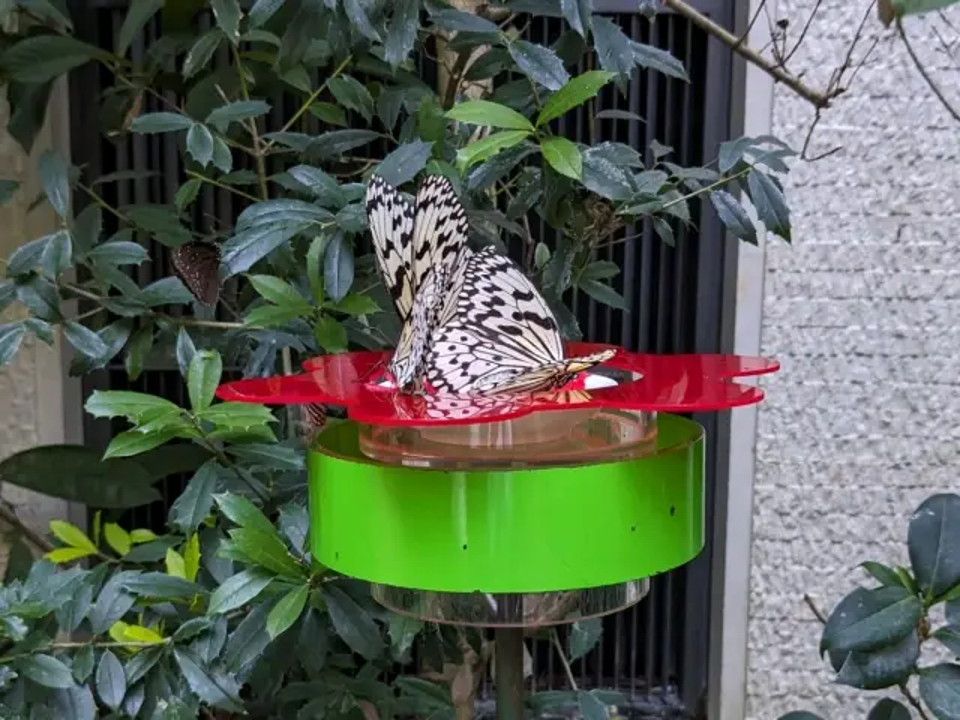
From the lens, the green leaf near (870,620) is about 549 millimetres away.
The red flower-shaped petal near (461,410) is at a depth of 452 millimetres.
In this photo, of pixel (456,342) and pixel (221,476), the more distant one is pixel (221,476).
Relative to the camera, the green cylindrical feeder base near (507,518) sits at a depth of 469 millimetres.
